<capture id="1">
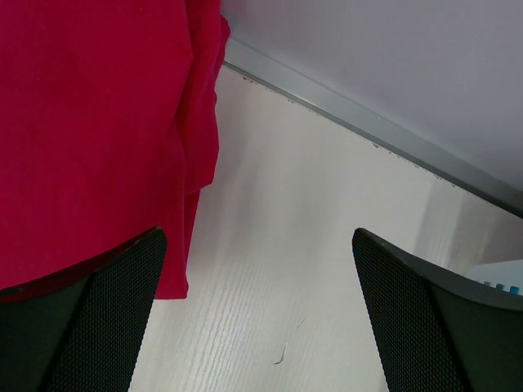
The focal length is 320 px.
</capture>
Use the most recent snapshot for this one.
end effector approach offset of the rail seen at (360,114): 16.8 centimetres
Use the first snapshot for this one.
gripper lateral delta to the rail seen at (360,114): Right by 9.3 centimetres
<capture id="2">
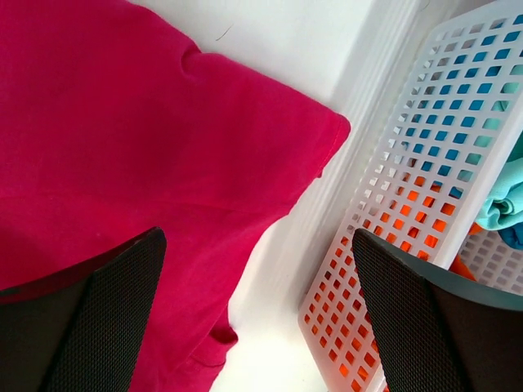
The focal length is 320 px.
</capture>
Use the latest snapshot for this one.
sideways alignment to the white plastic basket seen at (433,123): Right by 11.9 centimetres
